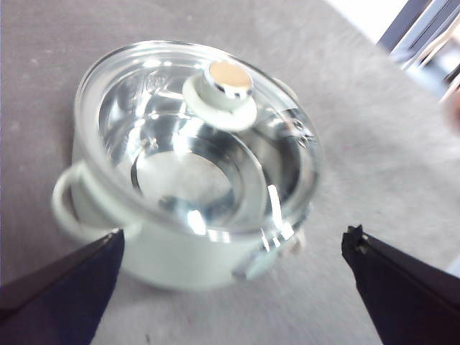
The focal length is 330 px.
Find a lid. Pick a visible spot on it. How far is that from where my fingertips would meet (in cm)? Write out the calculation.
Where the fingertips would meet: at (235, 238), depth ≈ 13.3 cm
Lid: at (194, 137), depth ≈ 42.8 cm
Ahead = object depth - fingertip depth = 42.8 - 13.3 = 29.5 cm
Right of the fingertips ≈ -5.4 cm
Down from the fingertips ≈ -7.3 cm
Distance = √(ahead² + right² + down²) = √(29.5² + (-5.4)² + (-7.3)²) = 30.9 cm
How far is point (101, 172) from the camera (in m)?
0.248
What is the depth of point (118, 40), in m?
0.563
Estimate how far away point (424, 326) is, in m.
0.073
